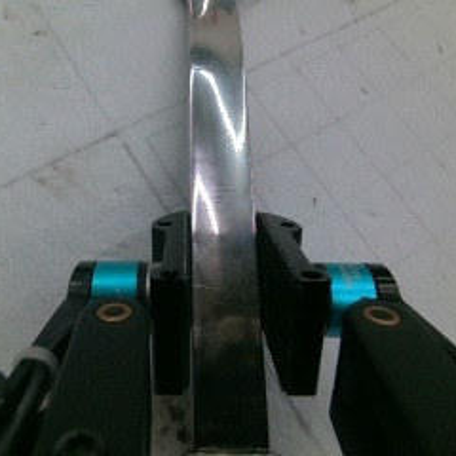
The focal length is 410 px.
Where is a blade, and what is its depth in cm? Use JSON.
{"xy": [230, 430], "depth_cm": 7.7}
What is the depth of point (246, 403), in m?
0.079
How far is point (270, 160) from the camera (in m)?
0.128
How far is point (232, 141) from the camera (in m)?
0.108
